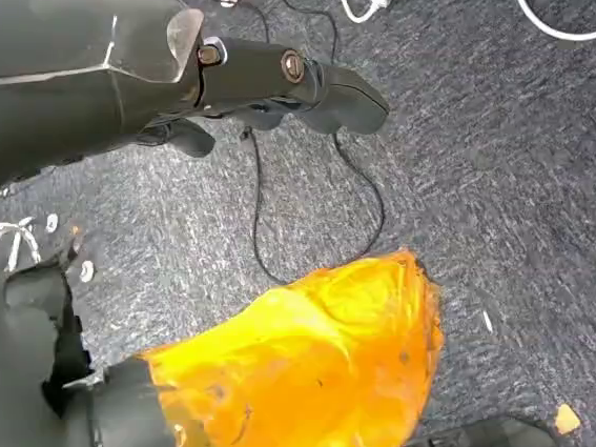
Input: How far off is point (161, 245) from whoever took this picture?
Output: 90.6 centimetres
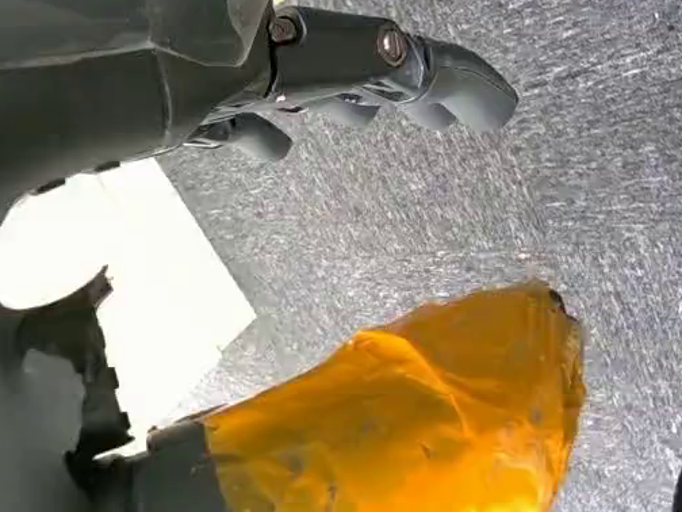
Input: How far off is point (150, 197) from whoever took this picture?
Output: 130.5 centimetres
